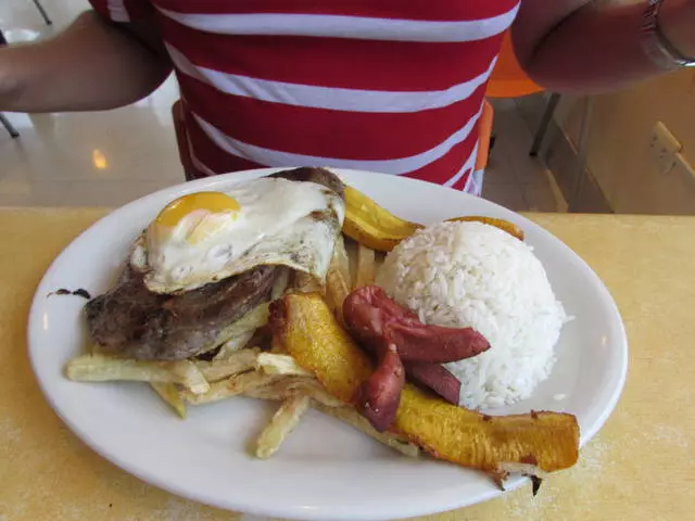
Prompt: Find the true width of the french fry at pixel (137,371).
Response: 0.4in

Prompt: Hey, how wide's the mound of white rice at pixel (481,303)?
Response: 4.3in

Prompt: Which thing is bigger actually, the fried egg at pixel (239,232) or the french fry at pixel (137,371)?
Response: the fried egg

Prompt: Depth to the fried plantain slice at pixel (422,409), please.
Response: 18.6in

